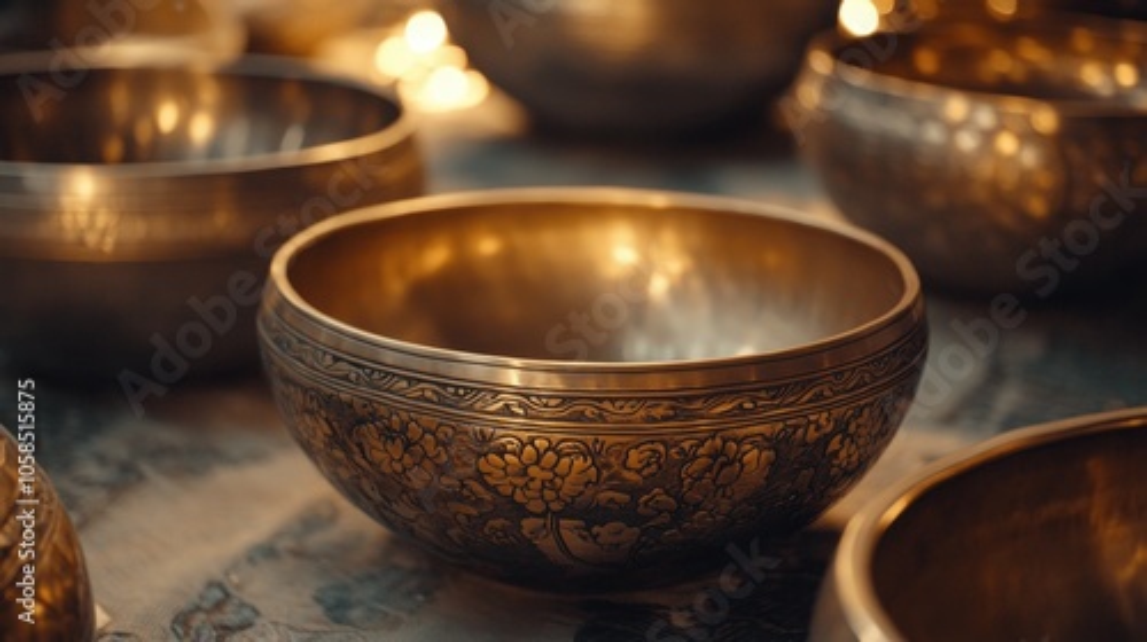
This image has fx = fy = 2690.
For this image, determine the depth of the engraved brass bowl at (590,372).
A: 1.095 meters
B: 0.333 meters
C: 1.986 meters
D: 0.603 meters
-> D
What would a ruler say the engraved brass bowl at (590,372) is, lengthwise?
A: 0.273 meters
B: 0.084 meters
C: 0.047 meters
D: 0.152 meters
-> D
